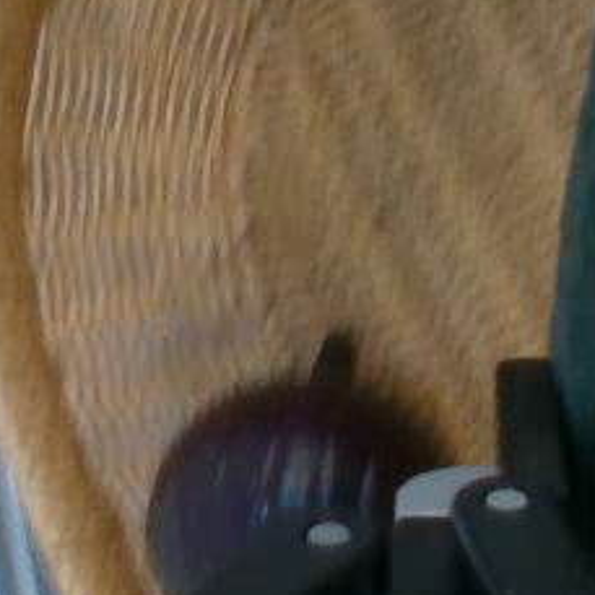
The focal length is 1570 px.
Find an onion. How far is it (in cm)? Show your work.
Pixel: (284, 448)
Opposite edges: (151, 552), (394, 406)
Span in pixels = √((394 − 151)² + (552 − 406)²) = 283 px
Actual span ≈ 7.0 cm
Depth = focal length × actual span ÷ span in pixels = 1570 × 7.0 ÷ 283 = 38.8 cm
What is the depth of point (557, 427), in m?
0.165
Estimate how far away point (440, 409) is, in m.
0.424
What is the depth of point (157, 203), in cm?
44.5
